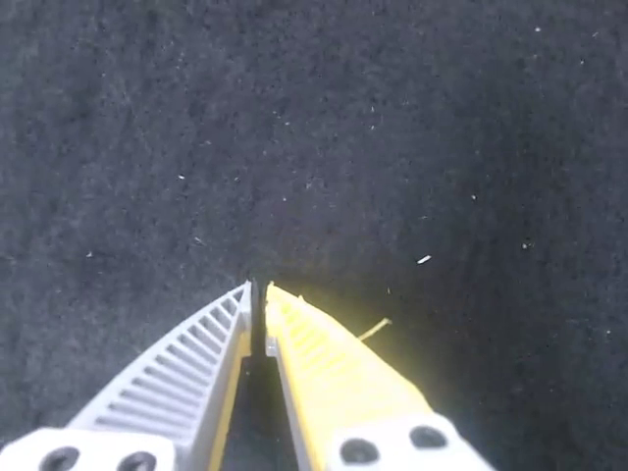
What depth does the camera see point [269, 433] at? [centimetres] Number only.
12.9
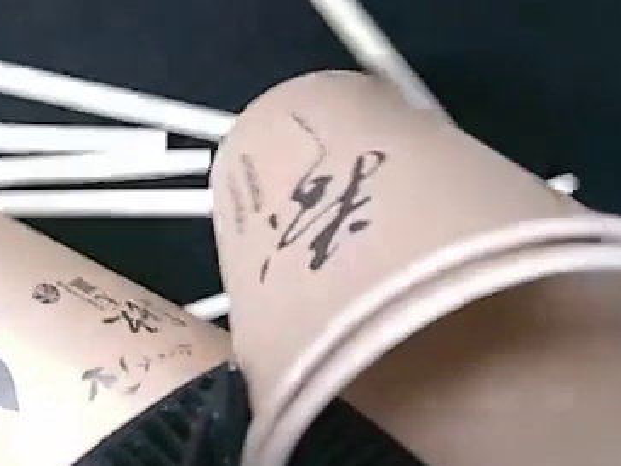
What depth does the camera see point [186, 427] at? [centimetres] Number only.
11.4
